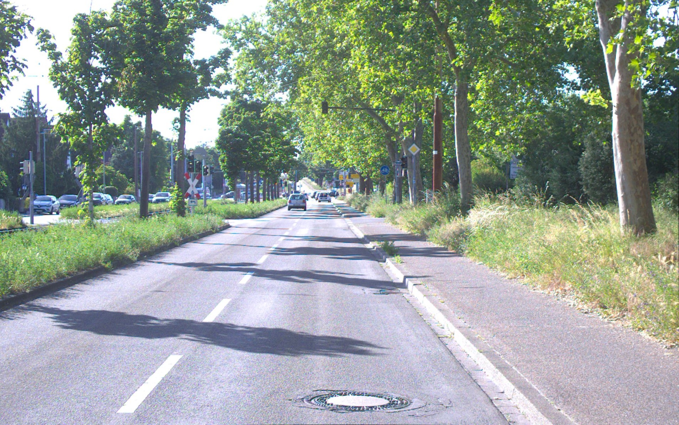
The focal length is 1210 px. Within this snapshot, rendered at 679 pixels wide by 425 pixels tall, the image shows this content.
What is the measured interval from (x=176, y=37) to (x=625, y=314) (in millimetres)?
27042

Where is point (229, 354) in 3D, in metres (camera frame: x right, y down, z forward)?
(-1.02, 1.38, 11.51)

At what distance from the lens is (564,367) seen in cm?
1014

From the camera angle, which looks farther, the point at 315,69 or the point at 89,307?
the point at 315,69

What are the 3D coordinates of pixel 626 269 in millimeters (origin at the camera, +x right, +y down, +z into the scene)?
(3743, 788, 15692)

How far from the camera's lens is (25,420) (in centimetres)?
798

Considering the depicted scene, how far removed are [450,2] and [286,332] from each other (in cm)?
2387

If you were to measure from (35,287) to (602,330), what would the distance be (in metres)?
8.51

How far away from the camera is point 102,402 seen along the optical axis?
28.6 ft

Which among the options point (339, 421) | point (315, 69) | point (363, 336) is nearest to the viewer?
point (339, 421)

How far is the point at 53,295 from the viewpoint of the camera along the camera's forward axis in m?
17.5

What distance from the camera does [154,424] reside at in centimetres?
795

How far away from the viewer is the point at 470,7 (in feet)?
99.7

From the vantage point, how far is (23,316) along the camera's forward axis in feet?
48.2

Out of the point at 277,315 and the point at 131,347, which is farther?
the point at 277,315

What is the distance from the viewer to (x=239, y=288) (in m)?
19.2

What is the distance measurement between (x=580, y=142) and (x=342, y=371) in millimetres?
38817

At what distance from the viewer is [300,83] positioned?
5526cm

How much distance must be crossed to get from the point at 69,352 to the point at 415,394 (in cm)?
365

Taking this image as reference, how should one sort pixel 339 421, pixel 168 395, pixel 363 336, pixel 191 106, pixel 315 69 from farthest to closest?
pixel 315 69 > pixel 191 106 > pixel 363 336 > pixel 168 395 > pixel 339 421

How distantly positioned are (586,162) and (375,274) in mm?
24873

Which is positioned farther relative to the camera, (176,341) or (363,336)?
(363,336)

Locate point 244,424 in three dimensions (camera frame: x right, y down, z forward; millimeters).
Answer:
(-606, 1411, 7963)
